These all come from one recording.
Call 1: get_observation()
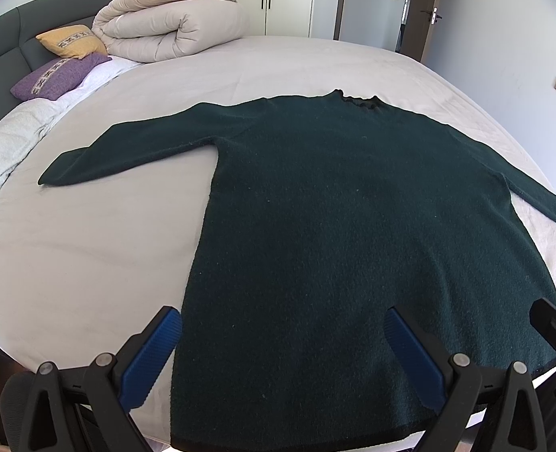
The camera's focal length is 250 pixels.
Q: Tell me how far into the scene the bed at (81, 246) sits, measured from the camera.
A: 8.1 inches
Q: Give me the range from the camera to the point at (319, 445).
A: 4.4 inches
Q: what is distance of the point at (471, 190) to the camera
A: 10.6 inches
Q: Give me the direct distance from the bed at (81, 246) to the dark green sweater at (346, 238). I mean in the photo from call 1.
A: 10.9 inches
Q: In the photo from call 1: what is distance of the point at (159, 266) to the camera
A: 7.9 inches
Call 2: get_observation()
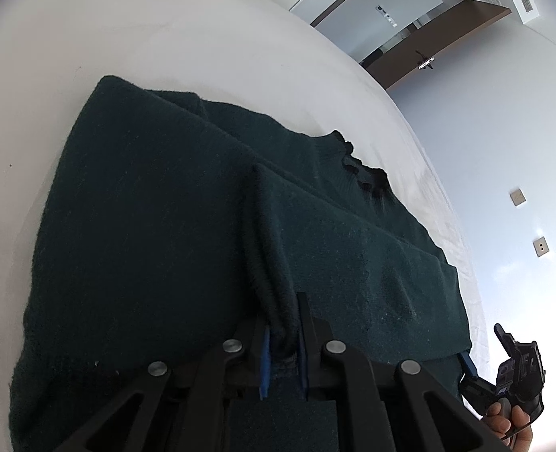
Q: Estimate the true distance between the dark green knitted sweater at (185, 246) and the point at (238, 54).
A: 10.0 inches
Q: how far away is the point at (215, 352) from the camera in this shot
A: 2.8 inches
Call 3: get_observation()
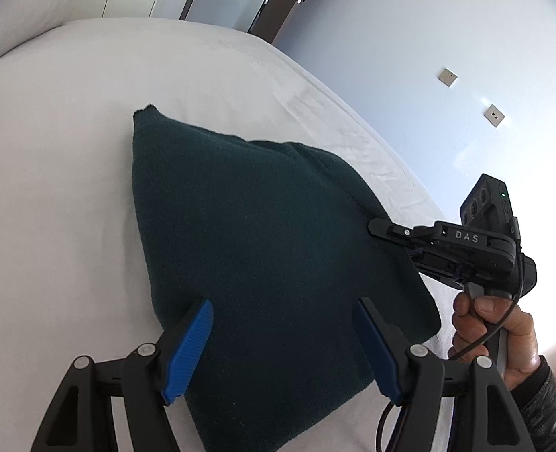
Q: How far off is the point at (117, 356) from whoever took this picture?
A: 4.4 inches
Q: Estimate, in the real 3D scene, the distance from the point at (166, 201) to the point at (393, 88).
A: 57.2 inches
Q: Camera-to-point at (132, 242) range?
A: 6.4 inches
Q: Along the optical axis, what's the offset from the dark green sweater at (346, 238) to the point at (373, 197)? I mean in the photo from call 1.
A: 1.4 inches
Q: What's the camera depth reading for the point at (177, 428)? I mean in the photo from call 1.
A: 4.4 inches
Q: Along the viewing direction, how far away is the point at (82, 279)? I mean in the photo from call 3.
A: 4.9 inches
